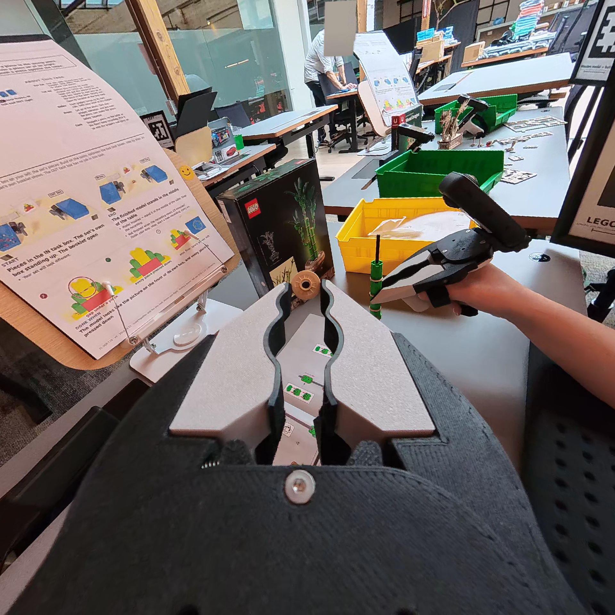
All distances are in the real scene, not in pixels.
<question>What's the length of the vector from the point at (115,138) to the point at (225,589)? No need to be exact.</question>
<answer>about 0.53 metres</answer>
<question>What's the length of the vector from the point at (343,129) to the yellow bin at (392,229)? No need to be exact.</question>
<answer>about 5.27 metres</answer>
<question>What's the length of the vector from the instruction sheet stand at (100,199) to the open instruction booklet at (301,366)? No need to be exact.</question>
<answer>about 0.40 metres</answer>
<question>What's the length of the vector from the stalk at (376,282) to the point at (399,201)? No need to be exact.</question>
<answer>about 0.41 metres</answer>
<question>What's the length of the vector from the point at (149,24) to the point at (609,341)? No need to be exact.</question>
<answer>about 3.48 metres</answer>
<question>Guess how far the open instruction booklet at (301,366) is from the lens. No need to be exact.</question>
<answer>about 0.46 metres</answer>
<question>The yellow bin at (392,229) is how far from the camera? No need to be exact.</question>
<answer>about 0.61 metres</answer>
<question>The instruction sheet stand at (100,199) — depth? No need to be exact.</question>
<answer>about 0.37 metres</answer>
